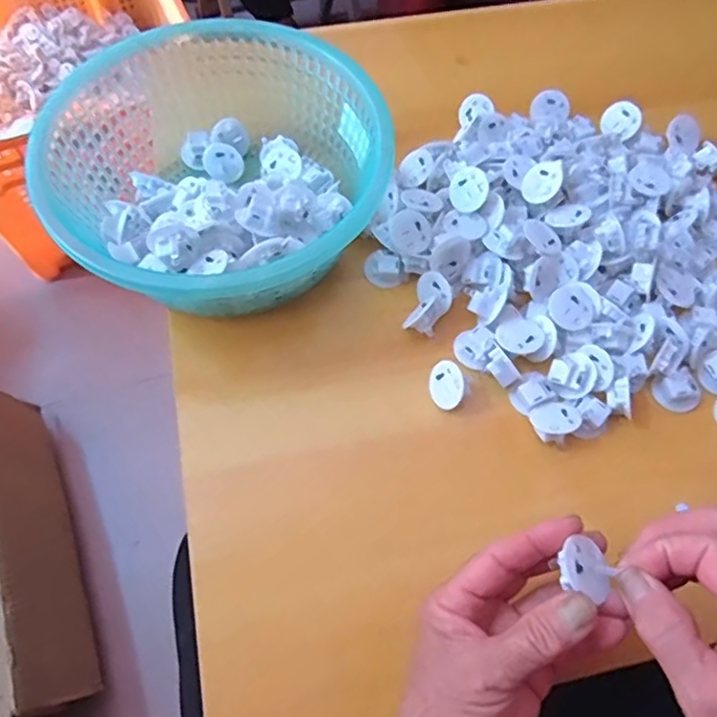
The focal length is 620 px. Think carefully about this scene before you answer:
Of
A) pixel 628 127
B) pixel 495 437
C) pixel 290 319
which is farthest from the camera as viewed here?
pixel 628 127

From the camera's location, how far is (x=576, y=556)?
0.304 metres

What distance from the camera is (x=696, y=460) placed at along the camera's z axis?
42.7cm

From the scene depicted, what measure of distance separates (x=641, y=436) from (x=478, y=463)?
11.7cm

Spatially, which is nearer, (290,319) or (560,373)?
(560,373)

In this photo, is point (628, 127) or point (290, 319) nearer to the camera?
point (290, 319)

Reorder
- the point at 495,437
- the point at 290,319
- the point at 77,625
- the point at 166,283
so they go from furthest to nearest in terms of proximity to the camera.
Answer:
the point at 77,625
the point at 290,319
the point at 495,437
the point at 166,283

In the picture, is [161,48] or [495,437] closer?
[495,437]

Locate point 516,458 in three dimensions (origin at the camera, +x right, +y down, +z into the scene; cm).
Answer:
(10.7, 6.8, 41.5)

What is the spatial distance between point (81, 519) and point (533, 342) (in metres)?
0.723

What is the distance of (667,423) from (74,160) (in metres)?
0.464

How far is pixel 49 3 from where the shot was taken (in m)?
1.191

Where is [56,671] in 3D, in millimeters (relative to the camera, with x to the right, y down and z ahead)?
(-345, 358, 710)

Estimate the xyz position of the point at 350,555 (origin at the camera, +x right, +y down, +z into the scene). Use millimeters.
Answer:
(-5, 124, 390)

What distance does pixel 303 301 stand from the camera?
47.9cm

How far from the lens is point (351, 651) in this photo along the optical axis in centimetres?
36.5

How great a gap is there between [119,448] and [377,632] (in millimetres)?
784

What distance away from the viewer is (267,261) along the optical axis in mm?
405

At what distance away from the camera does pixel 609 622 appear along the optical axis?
11.68 inches

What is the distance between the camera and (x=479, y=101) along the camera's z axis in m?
0.534

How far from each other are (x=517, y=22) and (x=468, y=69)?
0.075 metres

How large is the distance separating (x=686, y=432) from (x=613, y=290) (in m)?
0.114

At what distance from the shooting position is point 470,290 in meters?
0.460
